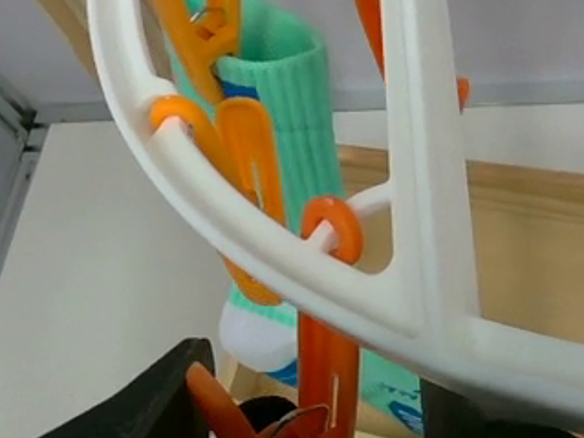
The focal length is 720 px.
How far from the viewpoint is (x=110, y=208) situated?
688 millimetres

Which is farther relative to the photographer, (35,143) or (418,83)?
(35,143)

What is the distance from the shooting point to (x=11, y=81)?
76.5 centimetres

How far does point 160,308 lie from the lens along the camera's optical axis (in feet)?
2.03

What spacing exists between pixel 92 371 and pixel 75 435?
1.785 ft

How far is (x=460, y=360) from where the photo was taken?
0.10 meters

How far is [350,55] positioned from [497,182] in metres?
0.19

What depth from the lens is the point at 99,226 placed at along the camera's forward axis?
26.86 inches

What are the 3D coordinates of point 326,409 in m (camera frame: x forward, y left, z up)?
(0.135, -0.007, -0.036)

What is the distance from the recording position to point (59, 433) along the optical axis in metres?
0.09

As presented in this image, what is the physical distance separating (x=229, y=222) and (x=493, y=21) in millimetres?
519

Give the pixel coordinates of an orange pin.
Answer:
(324, 361)

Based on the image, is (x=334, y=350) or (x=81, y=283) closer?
(x=334, y=350)

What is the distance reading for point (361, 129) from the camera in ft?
2.16

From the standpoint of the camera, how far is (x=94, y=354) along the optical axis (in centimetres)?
61.5

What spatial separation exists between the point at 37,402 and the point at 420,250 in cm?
57.5

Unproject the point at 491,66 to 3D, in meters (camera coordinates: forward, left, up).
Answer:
(0.633, -0.175, 0.133)

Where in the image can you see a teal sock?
(270, 98)

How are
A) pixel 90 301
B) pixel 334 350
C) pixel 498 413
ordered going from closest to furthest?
pixel 498 413
pixel 334 350
pixel 90 301
